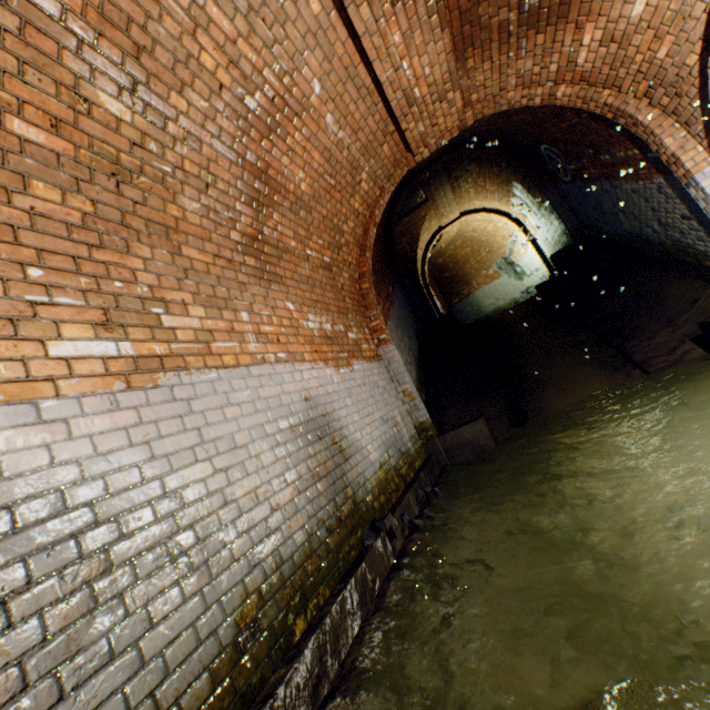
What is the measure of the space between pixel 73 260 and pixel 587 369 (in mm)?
6567

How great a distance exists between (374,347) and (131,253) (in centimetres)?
377

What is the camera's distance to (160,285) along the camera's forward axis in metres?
2.24

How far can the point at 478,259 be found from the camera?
58.8ft

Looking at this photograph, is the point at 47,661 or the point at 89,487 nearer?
the point at 47,661

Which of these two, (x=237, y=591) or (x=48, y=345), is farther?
(x=237, y=591)

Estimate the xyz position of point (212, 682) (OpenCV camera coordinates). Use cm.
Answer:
(-60, 139, 150)

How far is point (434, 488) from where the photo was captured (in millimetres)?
4188

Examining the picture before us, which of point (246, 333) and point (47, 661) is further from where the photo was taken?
point (246, 333)

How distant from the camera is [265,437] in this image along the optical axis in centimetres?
249

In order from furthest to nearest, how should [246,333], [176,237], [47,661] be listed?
[246,333] > [176,237] > [47,661]

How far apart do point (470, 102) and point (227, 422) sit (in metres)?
5.27

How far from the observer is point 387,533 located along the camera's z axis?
307 centimetres

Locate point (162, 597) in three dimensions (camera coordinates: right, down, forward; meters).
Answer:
(-0.81, 1.02, 1.50)

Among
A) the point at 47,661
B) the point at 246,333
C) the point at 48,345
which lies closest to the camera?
the point at 47,661

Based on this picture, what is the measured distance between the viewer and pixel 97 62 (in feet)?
6.53

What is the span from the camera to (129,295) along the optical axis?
2.02 meters

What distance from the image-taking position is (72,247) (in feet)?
5.98

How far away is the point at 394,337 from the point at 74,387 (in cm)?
572

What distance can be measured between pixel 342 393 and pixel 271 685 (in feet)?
8.06

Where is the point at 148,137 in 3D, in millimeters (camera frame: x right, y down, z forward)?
(-1347, -1419, 2311)

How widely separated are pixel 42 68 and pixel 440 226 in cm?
1465

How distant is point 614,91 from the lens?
4.33 m
